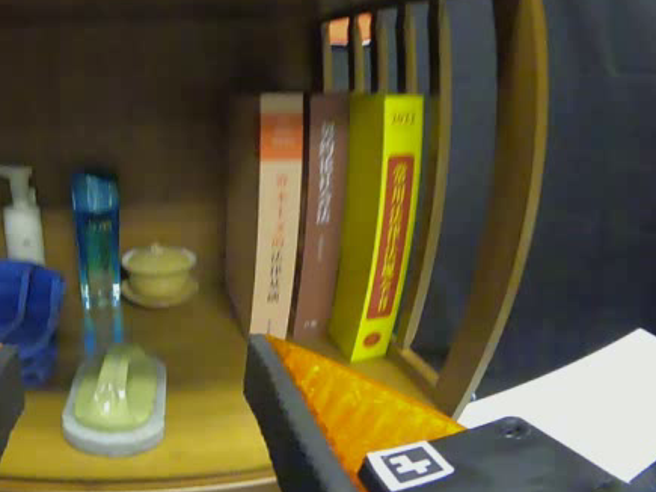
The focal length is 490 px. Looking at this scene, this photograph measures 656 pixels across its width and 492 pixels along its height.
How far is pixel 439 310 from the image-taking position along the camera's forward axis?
1.20 metres

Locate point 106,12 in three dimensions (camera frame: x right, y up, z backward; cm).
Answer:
(-20.7, 26.7, -40.2)

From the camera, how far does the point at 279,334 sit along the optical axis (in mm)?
498

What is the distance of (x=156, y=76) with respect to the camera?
1.662 feet

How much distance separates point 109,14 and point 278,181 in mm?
265

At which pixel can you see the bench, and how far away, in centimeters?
[198, 408], 38.5 centimeters

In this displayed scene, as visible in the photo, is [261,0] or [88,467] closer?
[88,467]

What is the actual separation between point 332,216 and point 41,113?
34.9 cm

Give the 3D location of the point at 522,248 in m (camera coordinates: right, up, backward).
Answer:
(0.136, -0.008, -0.322)

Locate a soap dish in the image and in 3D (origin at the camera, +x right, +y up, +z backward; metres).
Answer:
[115,397], at (-0.137, -0.129, -0.314)

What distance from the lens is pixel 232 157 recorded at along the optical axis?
1.737 feet

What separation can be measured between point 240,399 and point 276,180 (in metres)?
0.22

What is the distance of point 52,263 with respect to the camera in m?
0.53

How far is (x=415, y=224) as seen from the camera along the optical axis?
43.3 cm

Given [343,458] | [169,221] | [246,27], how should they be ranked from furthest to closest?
1. [169,221]
2. [246,27]
3. [343,458]

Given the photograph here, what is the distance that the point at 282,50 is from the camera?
0.56 m

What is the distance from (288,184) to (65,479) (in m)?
0.33

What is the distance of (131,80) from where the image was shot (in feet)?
1.63

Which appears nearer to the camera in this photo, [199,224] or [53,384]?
[53,384]
